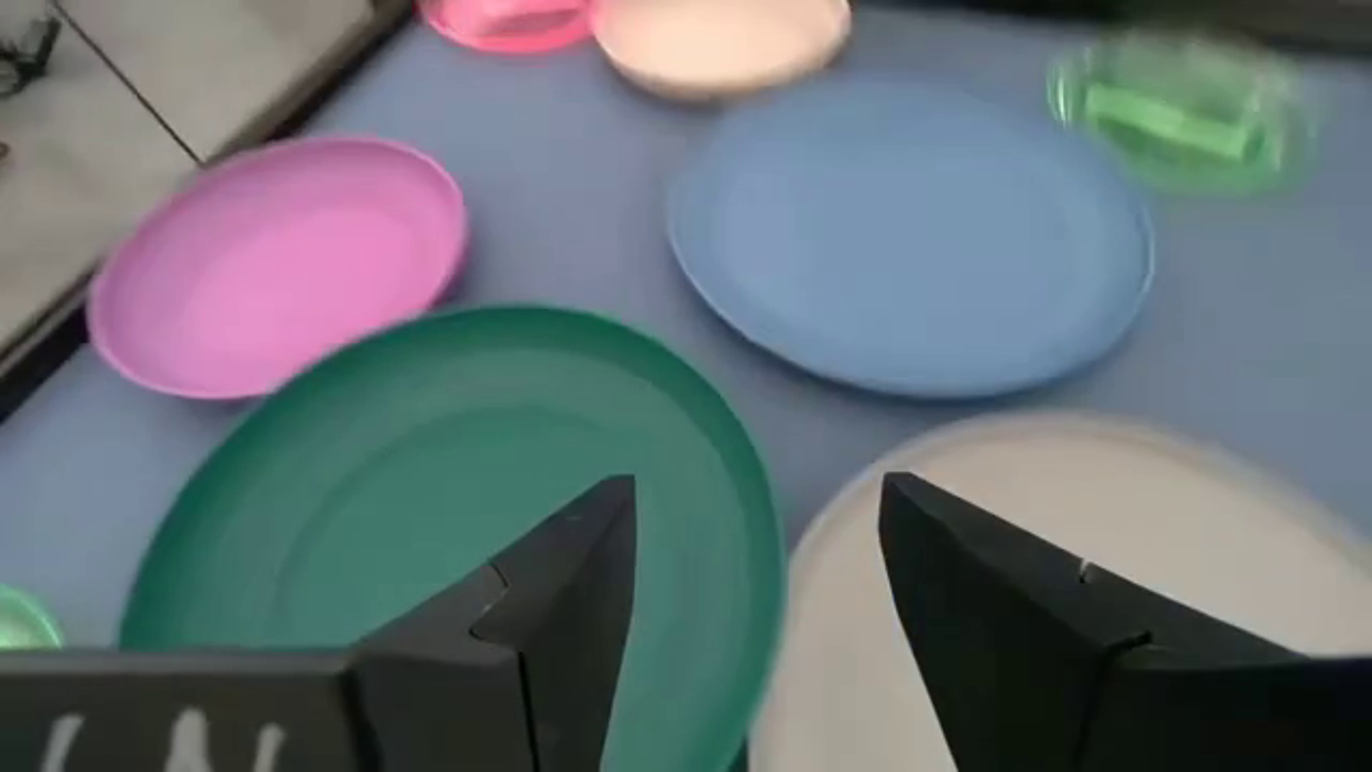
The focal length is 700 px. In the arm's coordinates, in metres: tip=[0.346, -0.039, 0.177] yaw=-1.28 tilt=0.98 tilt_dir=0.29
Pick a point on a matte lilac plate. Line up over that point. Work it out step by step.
Matte lilac plate: pixel (275, 256)
Going straight down, the gripper lands at: (721, 728)
Error right in the picture ≈ -0.255 m
Error up in the picture ≈ 0.254 m
Picture right, in the arm's axes = (cos(yaw), sin(yaw)) = (cos(-1.28), sin(-1.28)) = (0.287, -0.958)
Picture up, in the arm's axes = (-sin(yaw), cos(yaw)) = (0.958, 0.287)
Move = error right × picture right + error up × picture up = -0.255 × (0.287, -0.958) + 0.254 × (0.958, 0.287) = (0.170, 0.317) m
Target = tip + move = (0.346, -0.039) + (0.170, 0.317) = (0.516, 0.278) m
Length of the move = √(0.170² + 0.317²) = 0.360 m
Lined up already (within 0.02 m)? 0.360 ≥ 0.02, so no
